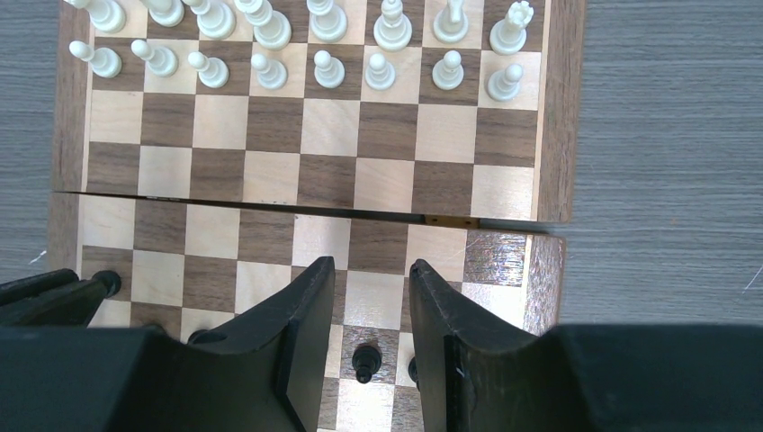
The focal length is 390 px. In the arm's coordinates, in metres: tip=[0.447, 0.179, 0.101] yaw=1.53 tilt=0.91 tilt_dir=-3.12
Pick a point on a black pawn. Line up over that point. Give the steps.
Black pawn: at (366, 357)
Where the gripper would land: (379, 258)
Gap right in the picture ≈ -0.006 m
Gap up in the picture ≈ -0.051 m
Picture right, in the arm's axes = (cos(yaw), sin(yaw)) = (cos(1.53), sin(1.53)) = (0.041, 0.999)
Picture up, in the arm's axes = (-sin(yaw), cos(yaw)) = (-0.999, 0.041)
Move = gap right × picture right + gap up × picture up = -0.006 × (0.041, 0.999) + (-0.051) × (-0.999, 0.041) = (0.051, -0.008) m
New position = tip + move = (0.447, 0.179) + (0.051, -0.008) = (0.498, 0.171) m
Length of the move = √(0.051² + (-0.008)²) = 0.052 m
Lined up before moving (within 0.02 m)? 0.052 ≥ 0.02, so no
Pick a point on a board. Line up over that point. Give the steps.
Board: at (417, 148)
Where the gripper would land: (379, 258)
Gap right in the picture ≈ 0.020 m
Gap up in the picture ≈ 0.058 m
Picture right, in the arm's axes = (cos(yaw), sin(yaw)) = (cos(1.53), sin(1.53)) = (0.041, 0.999)
Picture up, in the arm's axes = (-sin(yaw), cos(yaw)) = (-0.999, 0.041)
Move = gap right × picture right + gap up × picture up = 0.020 × (0.041, 0.999) + 0.058 × (-0.999, 0.041) = (-0.057, 0.022) m
New position = tip + move = (0.447, 0.179) + (-0.057, 0.022) = (0.390, 0.201) m
Length of the move = √((-0.057)² + 0.022²) = 0.061 m
Lined up before moving (within 0.02 m)? 0.061 ≥ 0.02, so no
